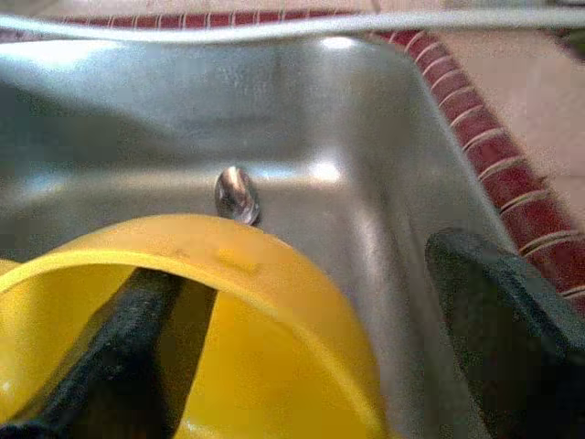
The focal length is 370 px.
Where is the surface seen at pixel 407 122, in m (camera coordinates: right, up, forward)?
(0.071, 0.056, 0.225)

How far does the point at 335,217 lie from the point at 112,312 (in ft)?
0.87

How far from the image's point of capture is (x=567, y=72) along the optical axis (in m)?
0.20

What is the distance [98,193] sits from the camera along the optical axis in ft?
1.17

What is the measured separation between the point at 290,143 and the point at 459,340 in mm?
263

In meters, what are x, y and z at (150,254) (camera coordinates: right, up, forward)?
(-0.025, -0.007, 0.066)

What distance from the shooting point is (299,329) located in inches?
2.56

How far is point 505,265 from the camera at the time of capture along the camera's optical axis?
0.07 metres

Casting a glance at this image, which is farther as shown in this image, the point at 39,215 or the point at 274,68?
the point at 39,215

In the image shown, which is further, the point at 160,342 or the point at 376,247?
the point at 376,247

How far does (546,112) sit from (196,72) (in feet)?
0.77

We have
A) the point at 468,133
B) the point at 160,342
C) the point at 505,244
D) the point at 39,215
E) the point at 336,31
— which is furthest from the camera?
the point at 39,215

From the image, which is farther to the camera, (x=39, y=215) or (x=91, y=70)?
(x=39, y=215)

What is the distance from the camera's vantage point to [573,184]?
0.454 feet

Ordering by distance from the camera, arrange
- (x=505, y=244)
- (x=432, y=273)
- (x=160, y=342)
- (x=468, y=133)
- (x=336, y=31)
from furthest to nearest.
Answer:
(x=336, y=31) > (x=468, y=133) > (x=505, y=244) > (x=432, y=273) > (x=160, y=342)

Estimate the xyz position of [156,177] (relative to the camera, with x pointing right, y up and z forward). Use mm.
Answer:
(-129, 35, 355)

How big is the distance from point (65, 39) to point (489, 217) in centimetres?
31.0

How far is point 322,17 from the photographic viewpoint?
0.26 meters

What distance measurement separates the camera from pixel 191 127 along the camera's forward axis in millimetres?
322

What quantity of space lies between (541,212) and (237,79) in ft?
0.76

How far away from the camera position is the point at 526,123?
0.17 meters

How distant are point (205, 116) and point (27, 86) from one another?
0.14 m

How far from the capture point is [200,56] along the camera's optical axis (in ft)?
0.91
